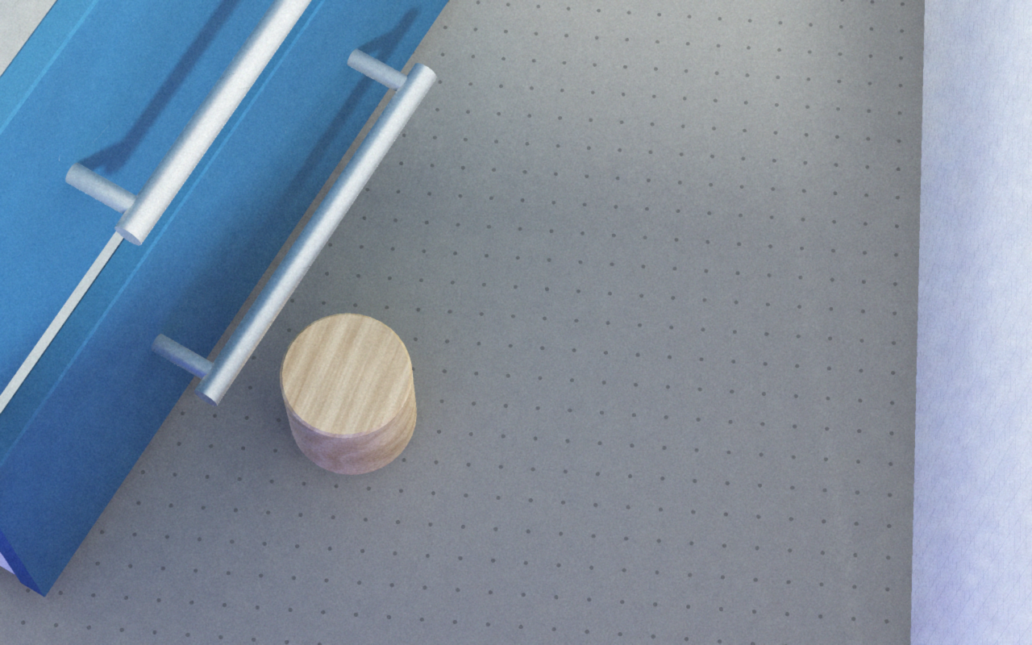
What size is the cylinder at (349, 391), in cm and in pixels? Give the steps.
Actual size ≈ 7.1 cm
Edge pixels: (330, 315), (369, 471)
Size in the image = sqrt((369 - 330)^2 + (471 - 315)^2) = 161 px
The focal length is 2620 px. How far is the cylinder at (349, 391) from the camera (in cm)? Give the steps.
Distance from the camera = focal length * actual size / size in the image = 2620 * 7.1 / 161 = 115.5 cm
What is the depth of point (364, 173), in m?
1.076
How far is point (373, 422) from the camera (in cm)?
107.3
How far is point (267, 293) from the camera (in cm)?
105.5
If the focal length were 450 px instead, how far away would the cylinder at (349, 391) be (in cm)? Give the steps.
Distance from the camera = focal length * actual size / size in the image = 450 * 7.1 / 161 = 19.8 cm
